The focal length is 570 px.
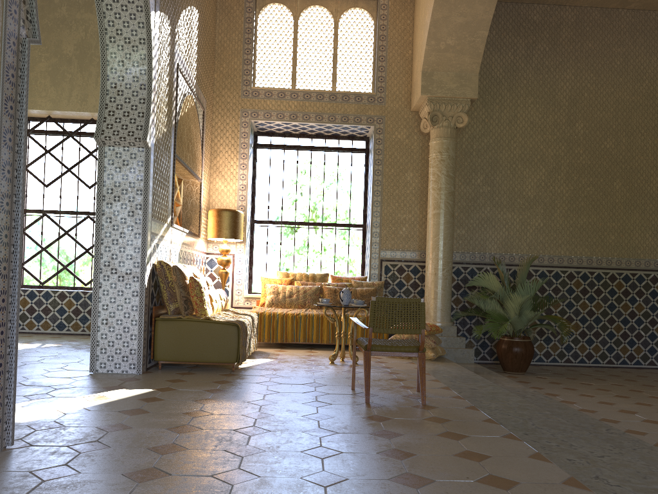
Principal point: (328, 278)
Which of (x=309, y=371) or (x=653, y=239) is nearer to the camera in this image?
(x=309, y=371)

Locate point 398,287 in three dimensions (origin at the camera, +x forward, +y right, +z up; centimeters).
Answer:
(1296, 159, -19)

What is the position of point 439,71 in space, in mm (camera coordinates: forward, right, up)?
(11919, 2309, 4334)

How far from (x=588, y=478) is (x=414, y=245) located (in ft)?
30.1

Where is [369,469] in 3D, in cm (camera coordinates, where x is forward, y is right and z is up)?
(409, 29, -137)

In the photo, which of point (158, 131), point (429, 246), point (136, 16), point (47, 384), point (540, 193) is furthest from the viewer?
point (540, 193)

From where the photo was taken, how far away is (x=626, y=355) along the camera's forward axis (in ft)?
43.2

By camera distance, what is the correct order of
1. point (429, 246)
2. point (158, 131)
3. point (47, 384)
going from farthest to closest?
point (429, 246)
point (158, 131)
point (47, 384)

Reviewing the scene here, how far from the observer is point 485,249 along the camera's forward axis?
13053 millimetres

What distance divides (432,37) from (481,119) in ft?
8.13

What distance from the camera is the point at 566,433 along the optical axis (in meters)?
5.37

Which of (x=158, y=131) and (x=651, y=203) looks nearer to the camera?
(x=158, y=131)

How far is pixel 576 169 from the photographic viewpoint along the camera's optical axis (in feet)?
43.2

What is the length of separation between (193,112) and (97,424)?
23.3 ft

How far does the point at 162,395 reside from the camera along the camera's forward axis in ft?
21.1

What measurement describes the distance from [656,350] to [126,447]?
12.7 meters

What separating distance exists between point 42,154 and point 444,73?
30.0 feet

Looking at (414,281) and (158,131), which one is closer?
(158,131)

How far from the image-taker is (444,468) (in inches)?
165

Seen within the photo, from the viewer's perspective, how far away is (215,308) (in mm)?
9075

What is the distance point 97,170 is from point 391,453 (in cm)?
564

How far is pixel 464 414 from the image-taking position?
6019mm

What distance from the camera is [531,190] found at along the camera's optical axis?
1312cm
